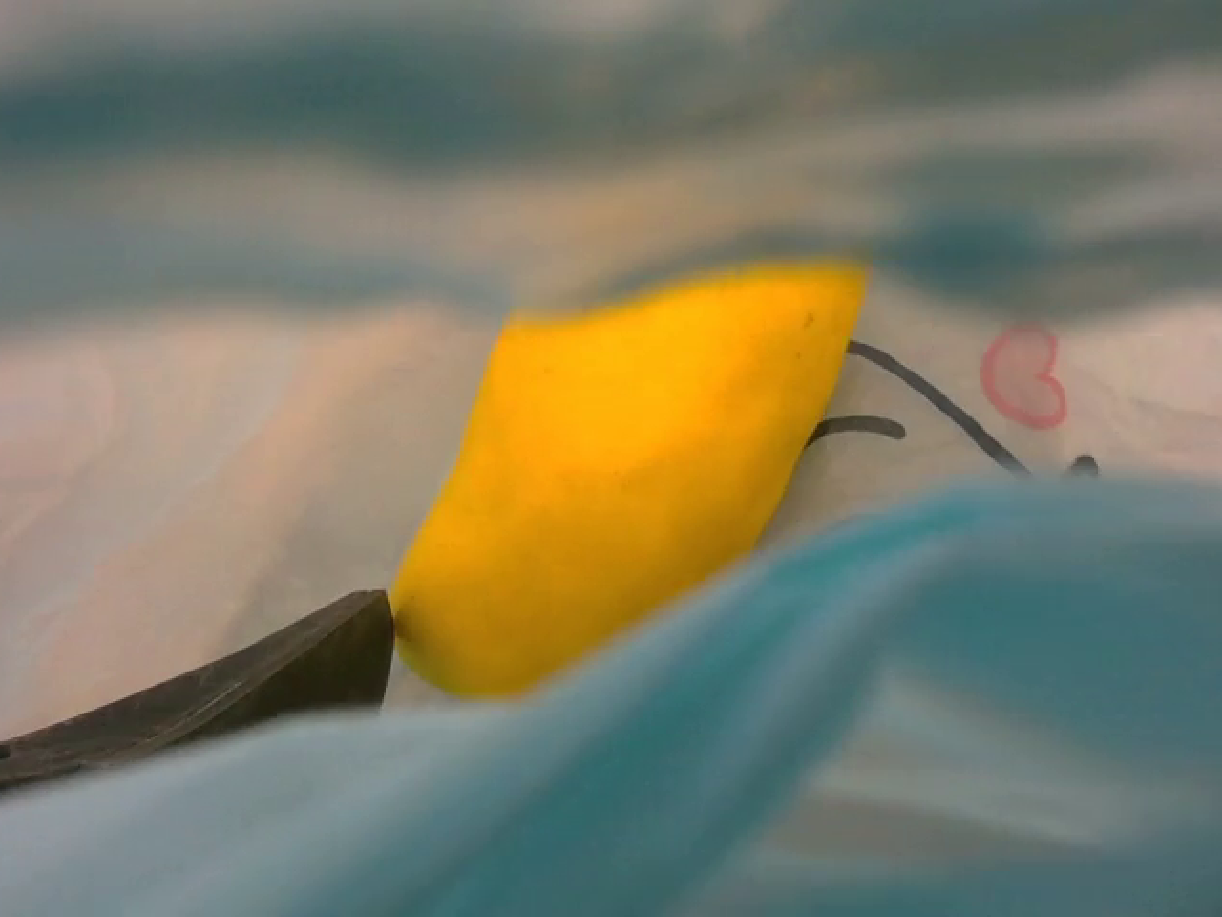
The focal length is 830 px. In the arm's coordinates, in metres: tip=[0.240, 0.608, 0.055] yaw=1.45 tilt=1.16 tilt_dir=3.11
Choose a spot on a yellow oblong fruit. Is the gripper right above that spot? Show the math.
Yellow oblong fruit: at (631, 478)
Going straight down, the gripper lands at: (637, 620)
Offset right in the picture ≈ 0.001 m
Offset up in the picture ≈ 0.023 m
Picture right, in the arm's axes = (cos(yaw), sin(yaw)) = (cos(1.45), sin(1.45)) = (0.121, 0.993)
Picture up, in the arm's axes = (-sin(yaw), cos(yaw)) = (-0.993, 0.121)
Move = offset right × picture right + offset up × picture up = 0.001 × (0.121, 0.993) + 0.023 × (-0.993, 0.121) = (-0.023, 0.004) m
Goal = tip + move = (0.240, 0.608) + (-0.023, 0.004) = (0.217, 0.612) m
Distance to move = √((-0.023)² + 0.004²) = 0.023 m
Lined up (within 0.02 m)? 0.023 ≥ 0.02, so no
